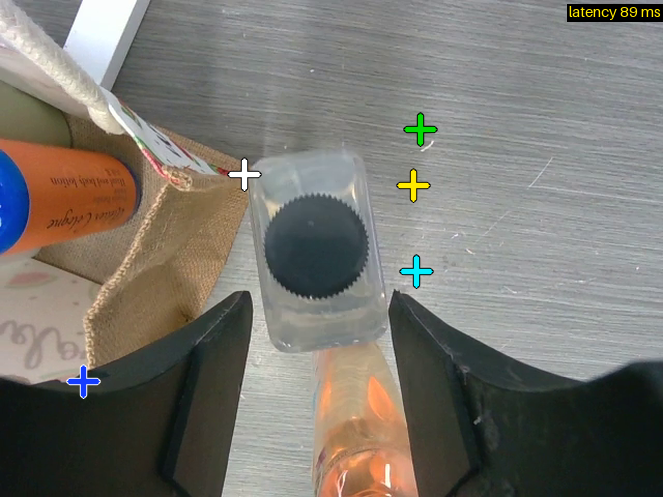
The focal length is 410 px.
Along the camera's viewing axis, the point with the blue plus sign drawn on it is 7.2 centimetres out.
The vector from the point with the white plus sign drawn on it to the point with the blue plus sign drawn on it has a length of 24.6 centimetres.
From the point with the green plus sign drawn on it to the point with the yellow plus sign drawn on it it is 4.2 centimetres.
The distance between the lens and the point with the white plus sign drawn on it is 30.3 centimetres.
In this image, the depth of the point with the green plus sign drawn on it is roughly 30.6 centimetres.
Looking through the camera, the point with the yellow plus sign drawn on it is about 31.3 centimetres away.
